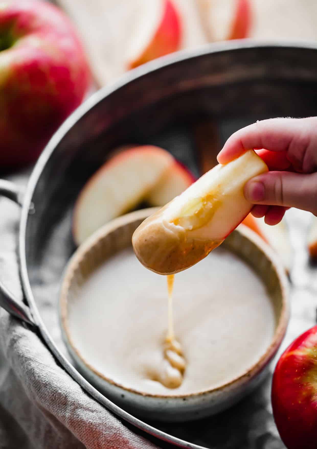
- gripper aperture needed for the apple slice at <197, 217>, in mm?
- 26 mm
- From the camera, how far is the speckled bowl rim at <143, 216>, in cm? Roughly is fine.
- 41 cm, roughly.
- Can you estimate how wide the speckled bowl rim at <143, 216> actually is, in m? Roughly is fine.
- Around 0.12 m, I'd say.
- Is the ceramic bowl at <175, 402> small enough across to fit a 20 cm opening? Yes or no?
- Yes
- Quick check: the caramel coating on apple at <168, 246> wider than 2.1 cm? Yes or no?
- Yes
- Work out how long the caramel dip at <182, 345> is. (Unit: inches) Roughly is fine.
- 4 in end to end.
